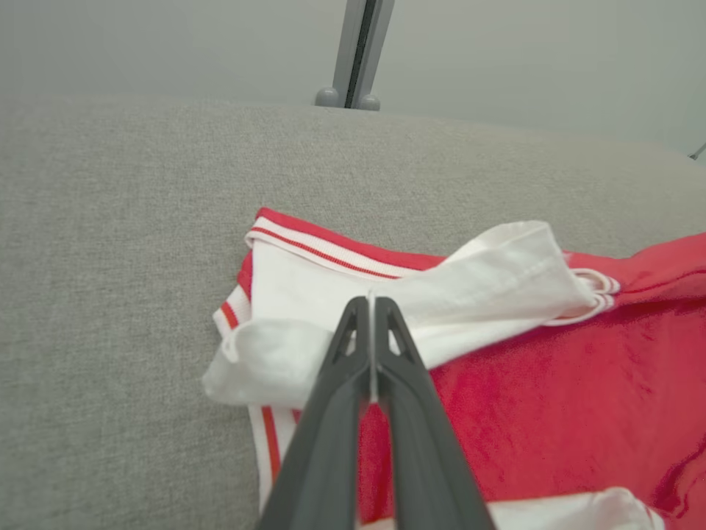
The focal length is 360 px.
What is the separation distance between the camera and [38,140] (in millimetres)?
222

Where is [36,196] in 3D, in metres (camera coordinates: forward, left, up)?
(0.189, 0.160, 0.035)

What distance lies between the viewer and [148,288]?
0.16 metres

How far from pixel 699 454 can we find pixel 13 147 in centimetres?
39.6

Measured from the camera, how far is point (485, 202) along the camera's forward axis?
26.2 cm

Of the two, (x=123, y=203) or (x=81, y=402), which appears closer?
(x=81, y=402)

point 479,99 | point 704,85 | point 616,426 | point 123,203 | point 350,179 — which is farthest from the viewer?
point 704,85

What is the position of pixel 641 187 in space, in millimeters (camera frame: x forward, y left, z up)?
(354, -307, 83)

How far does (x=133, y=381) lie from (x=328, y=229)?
4.65 inches

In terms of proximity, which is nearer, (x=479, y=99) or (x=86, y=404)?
(x=86, y=404)

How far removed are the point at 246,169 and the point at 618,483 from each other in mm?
255

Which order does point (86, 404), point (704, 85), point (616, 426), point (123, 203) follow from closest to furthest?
1. point (86, 404)
2. point (616, 426)
3. point (123, 203)
4. point (704, 85)

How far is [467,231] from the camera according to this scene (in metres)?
0.23

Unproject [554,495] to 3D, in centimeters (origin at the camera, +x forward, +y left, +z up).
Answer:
(12.9, -7.9, -9.1)

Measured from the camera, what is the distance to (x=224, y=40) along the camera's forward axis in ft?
1.78

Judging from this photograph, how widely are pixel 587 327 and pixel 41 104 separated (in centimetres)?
37.2

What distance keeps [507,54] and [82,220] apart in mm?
715

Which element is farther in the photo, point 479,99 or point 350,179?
point 479,99

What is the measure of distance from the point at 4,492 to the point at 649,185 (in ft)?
1.72

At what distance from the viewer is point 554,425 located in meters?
0.15

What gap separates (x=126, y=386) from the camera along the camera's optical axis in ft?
0.45

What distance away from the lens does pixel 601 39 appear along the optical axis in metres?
0.65

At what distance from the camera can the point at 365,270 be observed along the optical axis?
0.601ft
